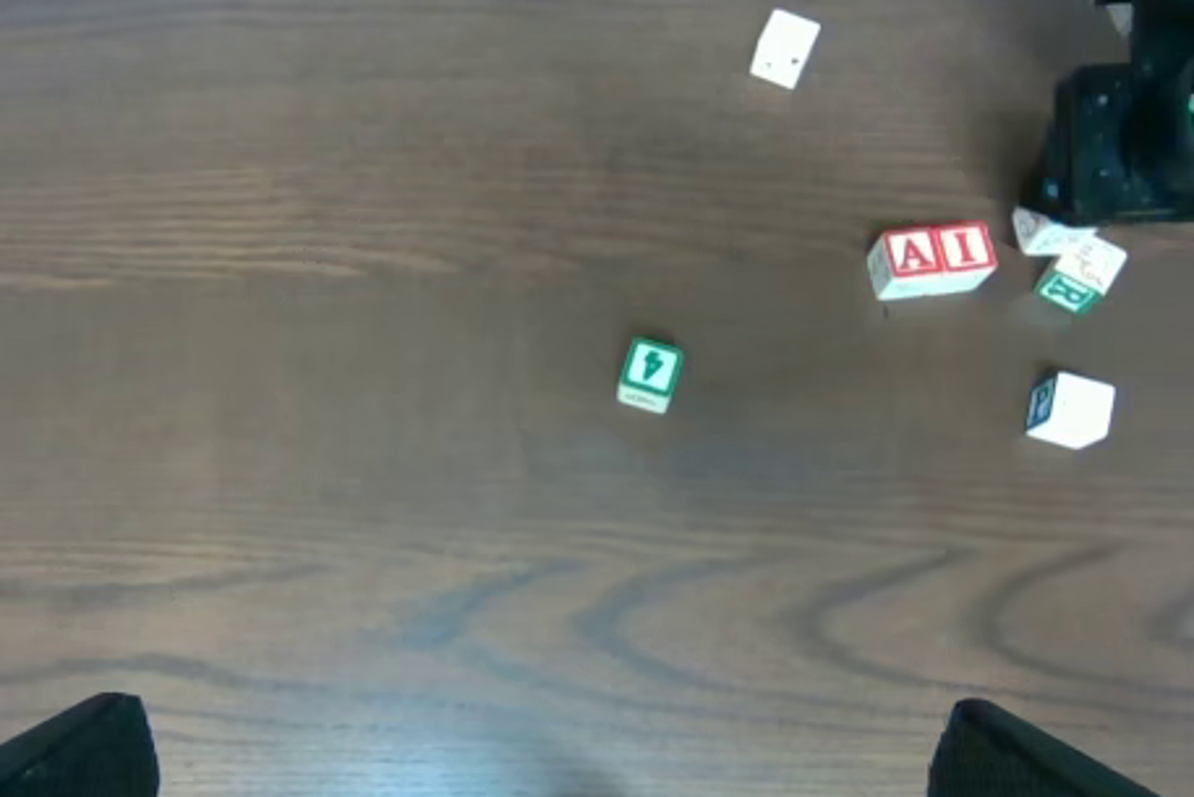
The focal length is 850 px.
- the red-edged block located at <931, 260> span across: 3.7 cm
